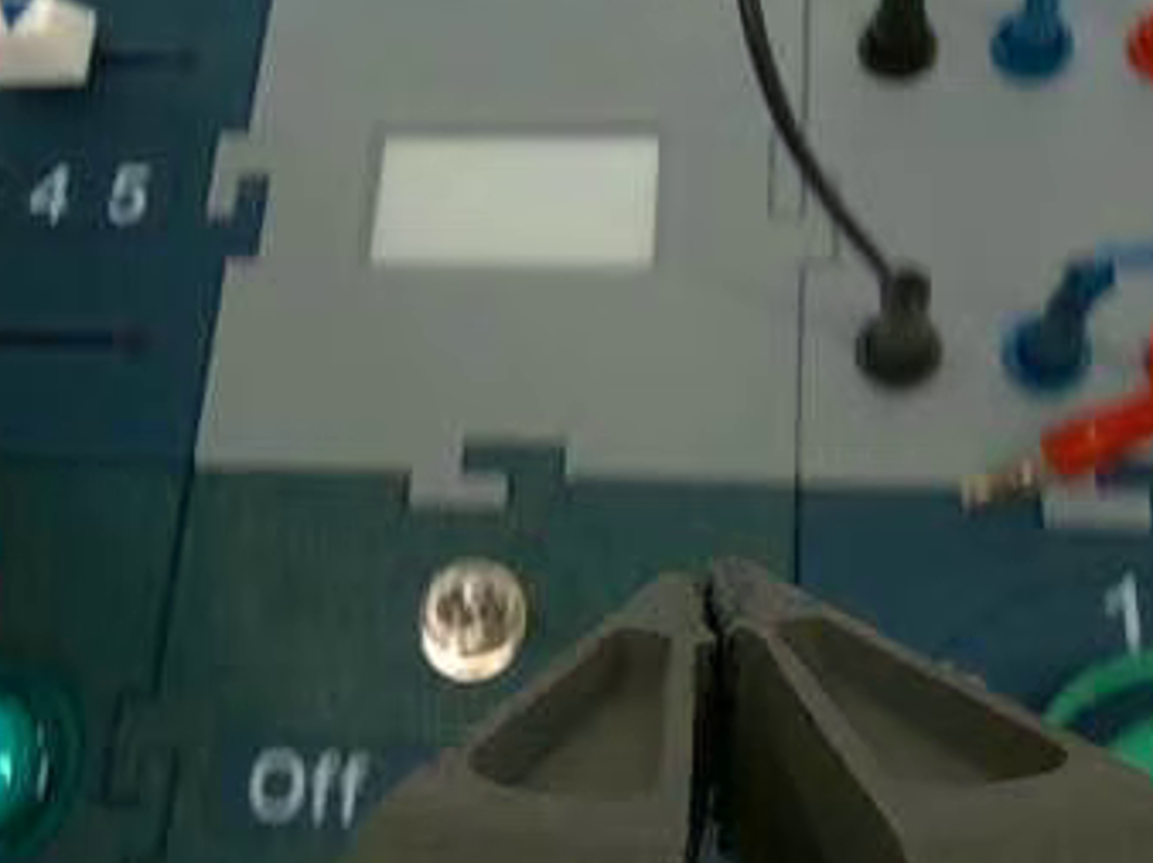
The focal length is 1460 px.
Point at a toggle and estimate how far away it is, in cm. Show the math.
Pixel: (472, 625)
Edge pixels: (474, 557), (474, 683)
Size in pixels = 683 - 557 = 126 px
Actual size ~ 1.9 cm
Depth = focal length * actual size / size in pixels = 1460 * 1.9 / 126 = 22.0 cm
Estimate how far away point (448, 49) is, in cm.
26.1
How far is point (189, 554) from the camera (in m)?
0.233
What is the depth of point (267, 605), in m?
0.229
